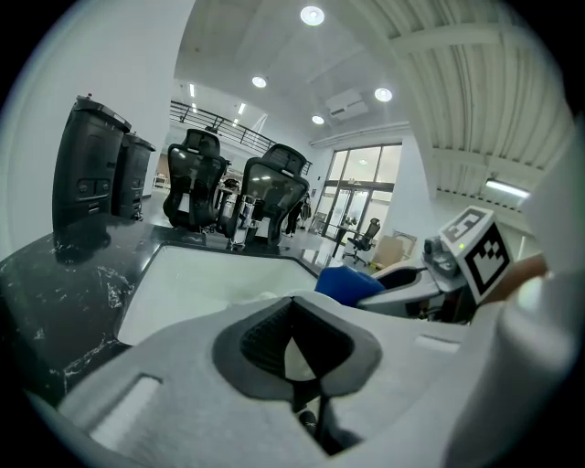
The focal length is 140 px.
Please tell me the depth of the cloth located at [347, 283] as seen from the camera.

6.1 inches

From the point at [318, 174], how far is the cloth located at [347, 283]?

269.7 inches

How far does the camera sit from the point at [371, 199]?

179.1 inches

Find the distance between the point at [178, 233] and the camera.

14.4 inches

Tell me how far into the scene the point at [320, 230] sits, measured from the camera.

230.6 inches

